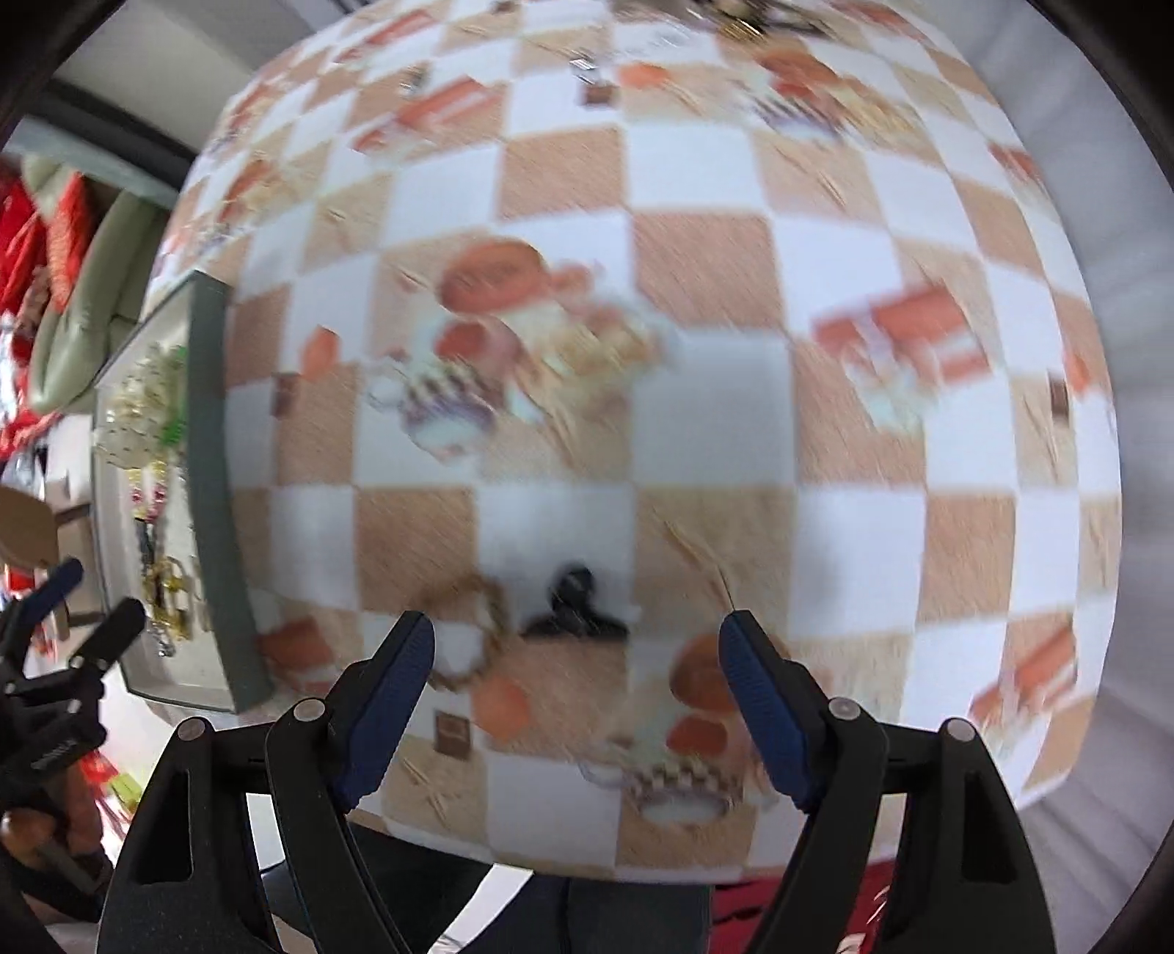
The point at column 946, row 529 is 0 cm above the table.
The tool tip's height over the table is 5 cm.
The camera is 18 cm above the table.
